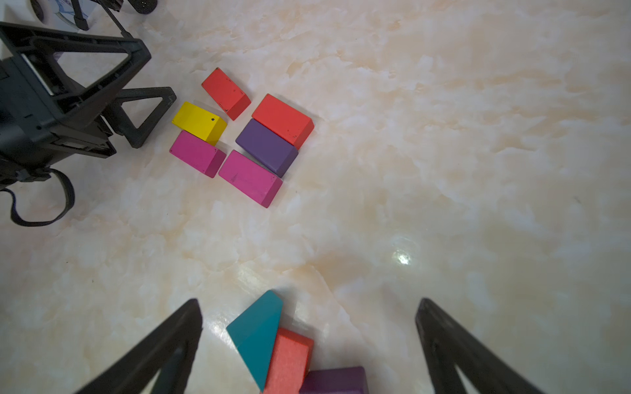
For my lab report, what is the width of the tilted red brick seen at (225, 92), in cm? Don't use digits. Three centimetres
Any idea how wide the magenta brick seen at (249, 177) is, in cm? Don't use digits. Three centimetres
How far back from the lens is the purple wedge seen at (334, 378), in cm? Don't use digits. Fifteen centimetres
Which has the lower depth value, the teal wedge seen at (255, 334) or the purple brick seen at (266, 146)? The teal wedge
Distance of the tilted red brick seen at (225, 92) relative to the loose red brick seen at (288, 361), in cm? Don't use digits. Twenty-five centimetres
